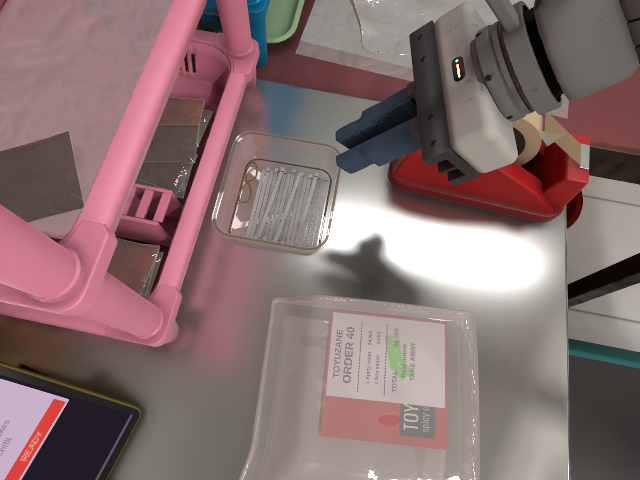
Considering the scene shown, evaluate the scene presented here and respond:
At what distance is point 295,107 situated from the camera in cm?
55.1

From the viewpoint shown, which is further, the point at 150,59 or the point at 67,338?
the point at 67,338

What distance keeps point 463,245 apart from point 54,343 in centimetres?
45.1

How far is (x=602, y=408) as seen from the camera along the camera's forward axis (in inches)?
36.98

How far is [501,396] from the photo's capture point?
436 mm

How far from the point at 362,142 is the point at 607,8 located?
0.619 feet

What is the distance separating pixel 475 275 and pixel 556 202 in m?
0.12

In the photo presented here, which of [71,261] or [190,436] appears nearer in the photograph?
[71,261]

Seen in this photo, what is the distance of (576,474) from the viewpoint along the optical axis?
0.89 metres

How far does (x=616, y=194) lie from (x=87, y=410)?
163.1 centimetres

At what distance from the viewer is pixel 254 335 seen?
448mm

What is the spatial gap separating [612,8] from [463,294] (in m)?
0.31

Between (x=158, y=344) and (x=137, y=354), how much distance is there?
0.222ft

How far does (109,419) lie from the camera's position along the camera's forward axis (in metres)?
0.39

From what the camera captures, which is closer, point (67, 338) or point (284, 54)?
point (67, 338)

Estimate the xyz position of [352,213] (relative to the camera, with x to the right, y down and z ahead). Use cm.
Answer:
(3.8, -3.1, 50.2)

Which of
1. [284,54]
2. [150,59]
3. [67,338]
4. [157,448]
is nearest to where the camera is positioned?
[150,59]

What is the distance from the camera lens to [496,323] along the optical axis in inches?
18.19

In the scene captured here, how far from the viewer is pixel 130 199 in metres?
0.42

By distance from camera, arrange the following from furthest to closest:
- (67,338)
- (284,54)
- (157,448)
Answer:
(284,54) > (67,338) > (157,448)

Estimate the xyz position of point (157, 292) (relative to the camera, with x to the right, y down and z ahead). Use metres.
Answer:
(-0.151, 0.049, 0.399)

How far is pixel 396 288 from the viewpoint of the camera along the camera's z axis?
47.2 centimetres

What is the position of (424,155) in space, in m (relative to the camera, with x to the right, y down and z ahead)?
(0.069, -0.055, 0.281)
